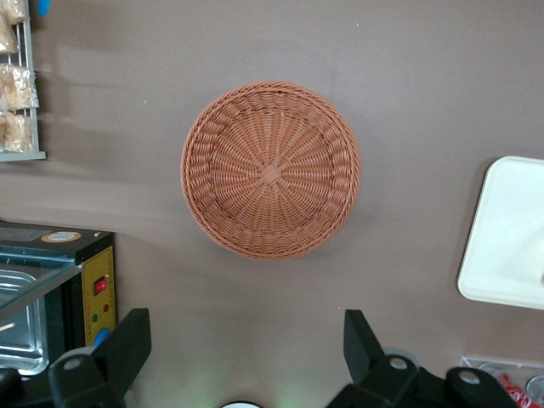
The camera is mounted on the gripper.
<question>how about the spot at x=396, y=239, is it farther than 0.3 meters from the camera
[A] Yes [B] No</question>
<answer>[A]</answer>
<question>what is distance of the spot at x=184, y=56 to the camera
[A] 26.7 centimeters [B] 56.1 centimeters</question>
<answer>[B]</answer>
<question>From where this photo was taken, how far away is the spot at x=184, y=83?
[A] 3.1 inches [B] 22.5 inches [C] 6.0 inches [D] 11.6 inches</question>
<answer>[B]</answer>
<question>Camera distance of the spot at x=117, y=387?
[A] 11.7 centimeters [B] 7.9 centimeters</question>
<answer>[A]</answer>
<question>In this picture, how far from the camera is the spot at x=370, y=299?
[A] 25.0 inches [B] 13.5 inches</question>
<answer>[A]</answer>
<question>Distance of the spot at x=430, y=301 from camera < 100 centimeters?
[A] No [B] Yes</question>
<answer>[B]</answer>
